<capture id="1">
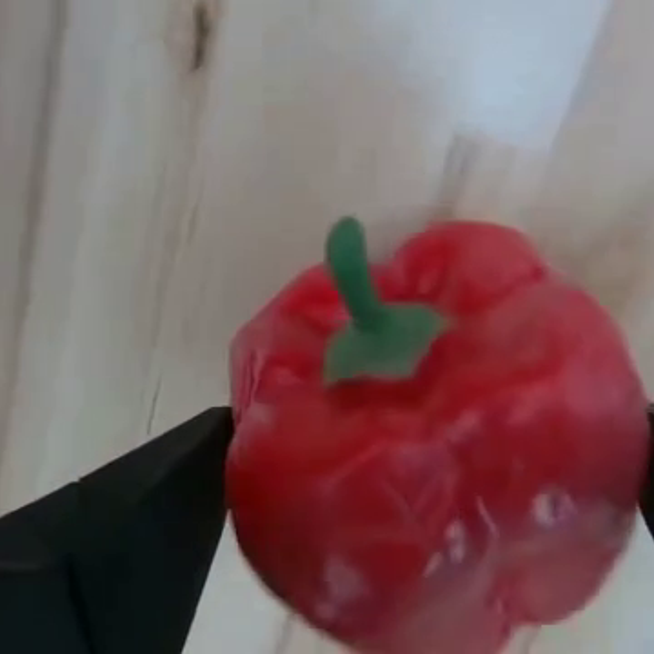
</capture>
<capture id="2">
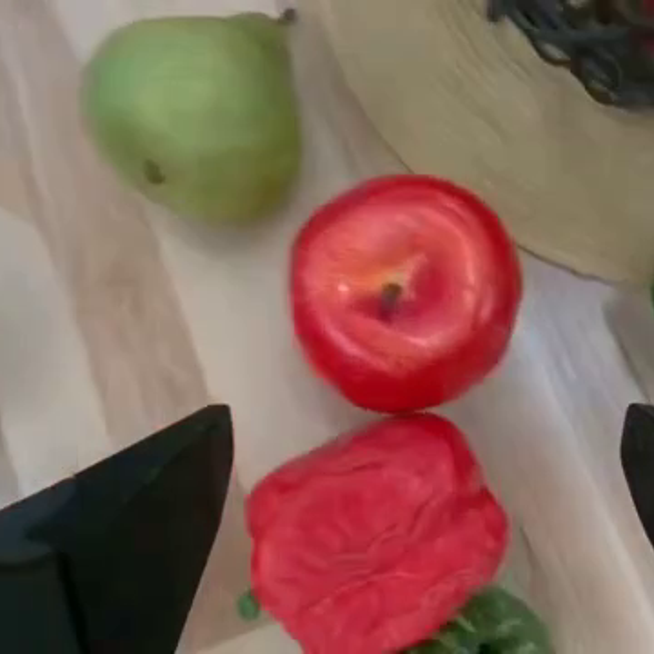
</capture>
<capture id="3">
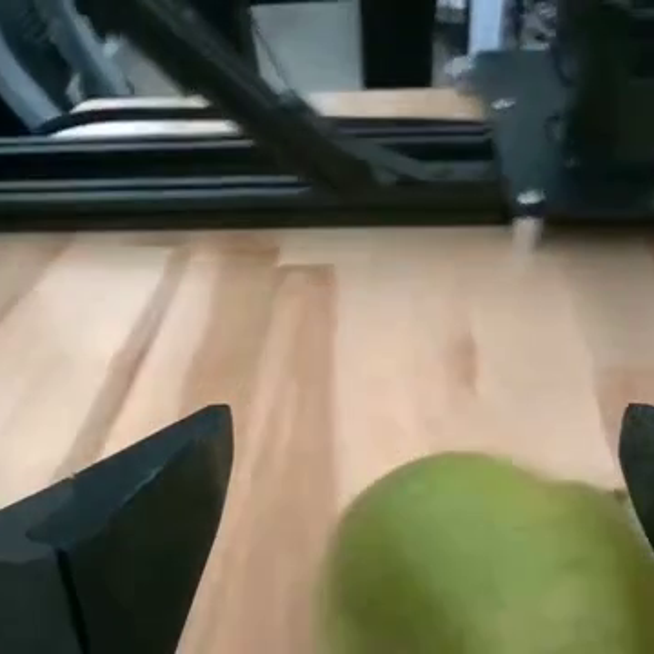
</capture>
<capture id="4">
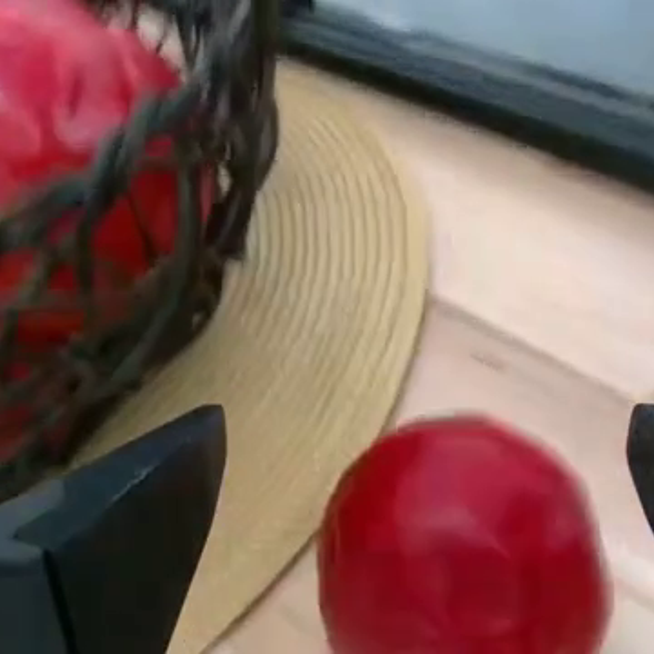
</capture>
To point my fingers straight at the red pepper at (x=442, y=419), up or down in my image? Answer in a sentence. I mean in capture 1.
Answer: Nudge it up.
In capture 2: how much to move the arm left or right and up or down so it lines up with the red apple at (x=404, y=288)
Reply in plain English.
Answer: Needs 1 mm left and 5 mm up to point at the red apple at (x=404, y=288).
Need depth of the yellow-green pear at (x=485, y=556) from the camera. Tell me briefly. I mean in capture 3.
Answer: 98 mm.
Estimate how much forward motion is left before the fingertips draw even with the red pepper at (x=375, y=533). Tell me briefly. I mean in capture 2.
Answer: 45 mm from the fingertips.
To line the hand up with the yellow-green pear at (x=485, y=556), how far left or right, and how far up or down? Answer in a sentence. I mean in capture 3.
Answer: Slide 9 mm right and 14 mm down.
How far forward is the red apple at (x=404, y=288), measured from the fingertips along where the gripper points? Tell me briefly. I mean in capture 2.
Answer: Approximately 74 mm.
